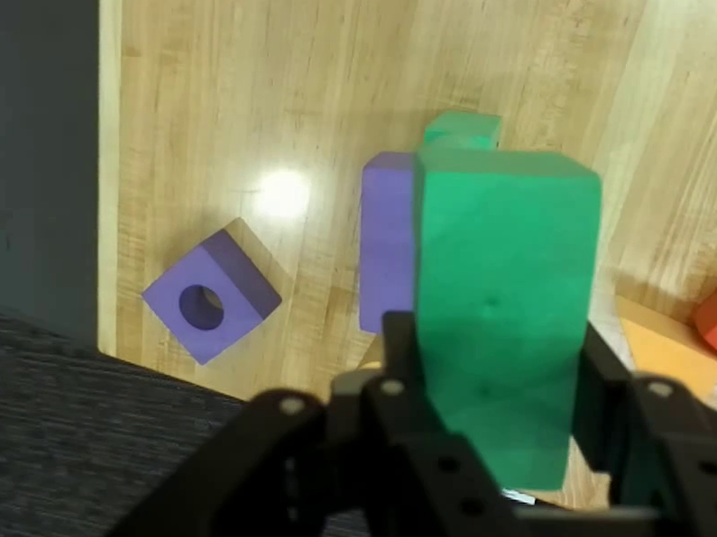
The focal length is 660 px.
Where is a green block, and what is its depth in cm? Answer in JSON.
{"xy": [506, 244], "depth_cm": 14.3}
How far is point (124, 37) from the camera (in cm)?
48.2
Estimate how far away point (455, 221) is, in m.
0.142
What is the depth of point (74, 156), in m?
1.732
